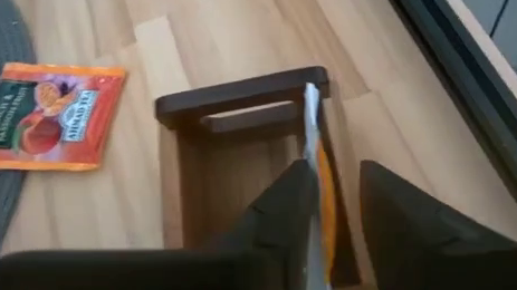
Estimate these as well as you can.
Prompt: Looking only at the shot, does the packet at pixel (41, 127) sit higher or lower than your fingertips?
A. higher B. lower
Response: A.

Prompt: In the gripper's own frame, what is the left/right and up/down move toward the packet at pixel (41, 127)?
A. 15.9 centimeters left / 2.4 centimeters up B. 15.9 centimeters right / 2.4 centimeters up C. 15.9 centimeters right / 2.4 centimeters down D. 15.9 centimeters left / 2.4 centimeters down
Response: D.

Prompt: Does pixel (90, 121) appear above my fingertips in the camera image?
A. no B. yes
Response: B.

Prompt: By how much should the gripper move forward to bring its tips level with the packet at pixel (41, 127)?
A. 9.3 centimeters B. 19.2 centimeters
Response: A.

